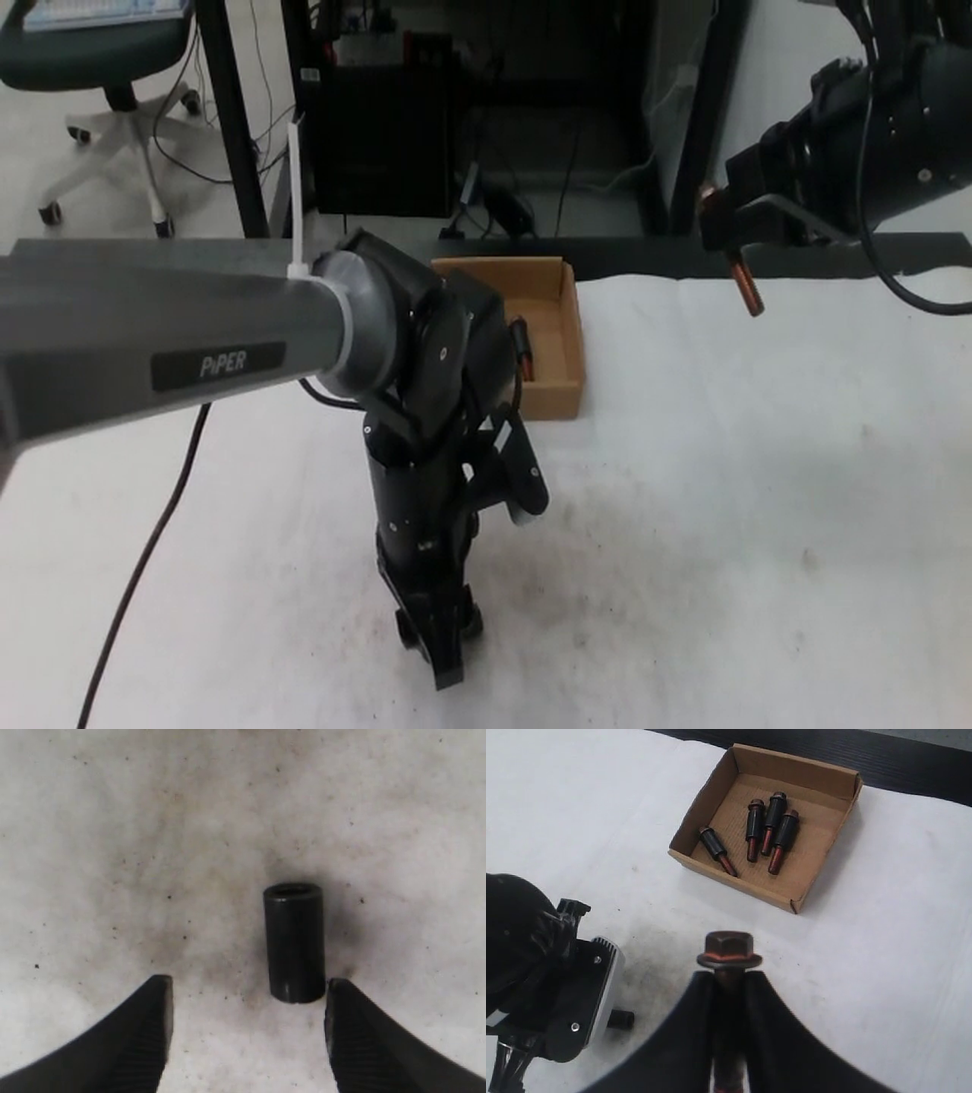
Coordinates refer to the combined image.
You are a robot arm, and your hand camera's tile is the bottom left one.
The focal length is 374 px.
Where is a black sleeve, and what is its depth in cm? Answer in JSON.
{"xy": [296, 942], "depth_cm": 11.1}
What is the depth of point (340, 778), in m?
0.111
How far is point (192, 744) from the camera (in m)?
0.109
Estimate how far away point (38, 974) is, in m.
0.133
